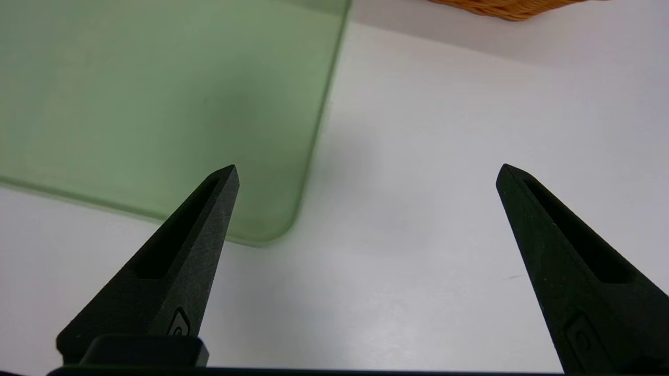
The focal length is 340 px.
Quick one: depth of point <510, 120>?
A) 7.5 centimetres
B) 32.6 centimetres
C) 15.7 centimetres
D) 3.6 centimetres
B)
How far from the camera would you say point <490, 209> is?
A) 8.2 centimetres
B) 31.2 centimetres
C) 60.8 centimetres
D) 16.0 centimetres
B)
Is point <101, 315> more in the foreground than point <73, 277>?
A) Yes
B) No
A)
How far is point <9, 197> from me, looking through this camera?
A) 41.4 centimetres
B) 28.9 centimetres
B)
